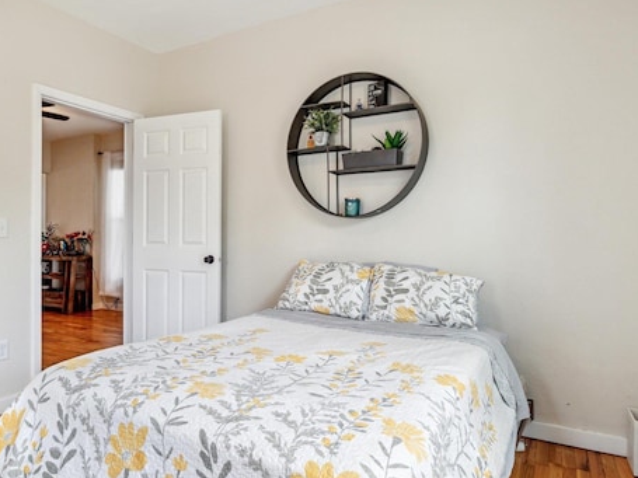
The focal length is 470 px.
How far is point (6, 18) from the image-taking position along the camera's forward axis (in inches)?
112

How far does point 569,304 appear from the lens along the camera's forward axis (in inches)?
101

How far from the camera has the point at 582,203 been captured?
8.29 ft

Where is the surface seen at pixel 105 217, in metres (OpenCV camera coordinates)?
(-2.96, -0.29, 6.34)

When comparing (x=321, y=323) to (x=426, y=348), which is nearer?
(x=426, y=348)

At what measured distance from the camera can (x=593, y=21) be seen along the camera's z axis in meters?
2.54

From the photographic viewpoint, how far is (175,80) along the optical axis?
386 centimetres

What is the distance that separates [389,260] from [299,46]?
1609 millimetres

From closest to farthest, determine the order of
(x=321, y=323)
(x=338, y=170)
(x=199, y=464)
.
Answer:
1. (x=199, y=464)
2. (x=321, y=323)
3. (x=338, y=170)

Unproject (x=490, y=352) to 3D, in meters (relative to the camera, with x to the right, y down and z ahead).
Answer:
(0.73, 0.49, 2.05)

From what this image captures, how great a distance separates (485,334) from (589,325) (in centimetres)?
64

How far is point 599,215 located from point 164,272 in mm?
2822

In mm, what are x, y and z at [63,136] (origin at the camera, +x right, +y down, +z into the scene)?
(-3644, -1456, 6541)

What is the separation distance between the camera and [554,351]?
258 cm

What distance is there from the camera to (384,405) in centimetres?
128

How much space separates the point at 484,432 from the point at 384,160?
1.69 m

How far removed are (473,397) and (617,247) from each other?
4.55 feet

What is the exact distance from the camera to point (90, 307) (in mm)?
6357

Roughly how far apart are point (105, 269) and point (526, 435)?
5.64m

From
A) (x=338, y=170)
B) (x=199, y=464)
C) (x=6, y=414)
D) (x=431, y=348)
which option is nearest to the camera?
(x=199, y=464)

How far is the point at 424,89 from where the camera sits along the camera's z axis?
2.93 metres

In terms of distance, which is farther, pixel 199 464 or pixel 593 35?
pixel 593 35
